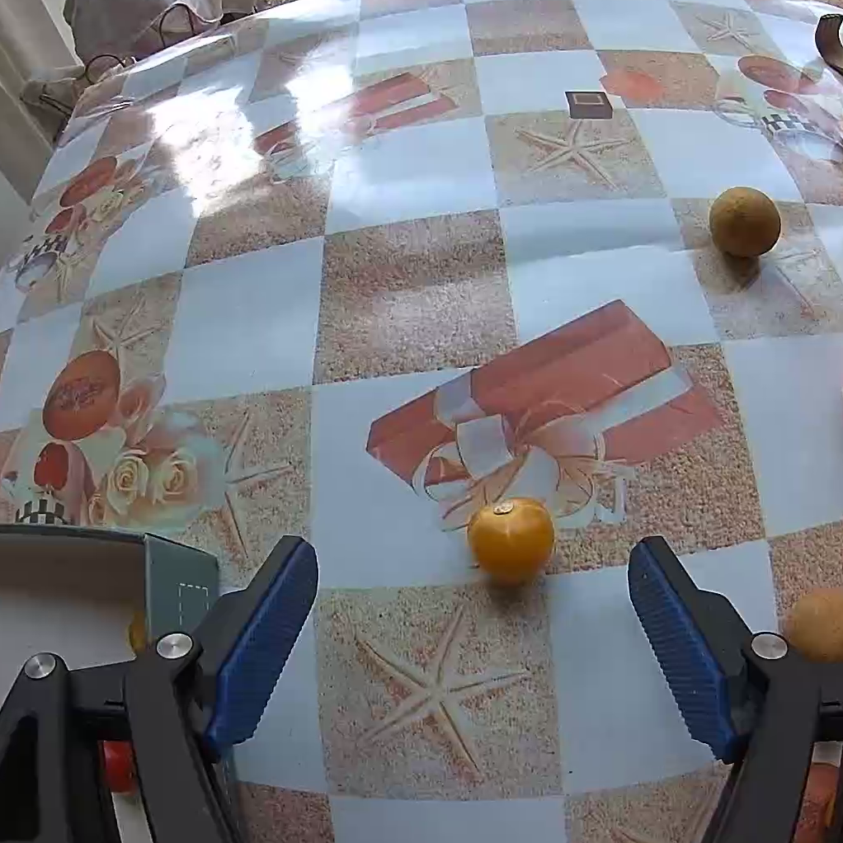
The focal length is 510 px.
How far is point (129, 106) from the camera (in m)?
0.258
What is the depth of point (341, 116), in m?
0.213
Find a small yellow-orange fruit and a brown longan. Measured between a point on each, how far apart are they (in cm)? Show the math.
Small yellow-orange fruit: at (511, 539), depth ≈ 11.7 cm
Brown longan: at (826, 627), depth ≈ 9.8 cm
Difference in the image plane ≈ 8.5 cm
Depth difference = 11.7 - 9.8 = 1.9 cm
Straight-line distance = sqrt(difference in the image plane^2 + depth difference^2) = sqrt(8.5^2 + 1.9^2) = 8.7 cm
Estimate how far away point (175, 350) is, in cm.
17.1
